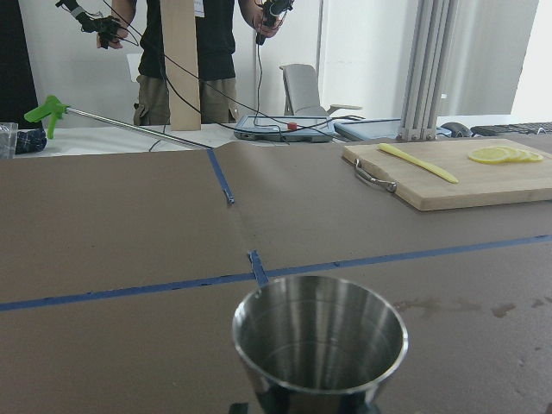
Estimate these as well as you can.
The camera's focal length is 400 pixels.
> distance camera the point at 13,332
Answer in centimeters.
27.4 centimetres
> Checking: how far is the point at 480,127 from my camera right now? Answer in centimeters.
133.6 centimetres
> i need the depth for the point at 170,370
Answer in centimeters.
24.7 centimetres
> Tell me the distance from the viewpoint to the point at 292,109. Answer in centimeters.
216.0 centimetres
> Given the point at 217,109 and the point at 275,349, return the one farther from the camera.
the point at 217,109
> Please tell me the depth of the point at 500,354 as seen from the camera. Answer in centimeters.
26.5 centimetres
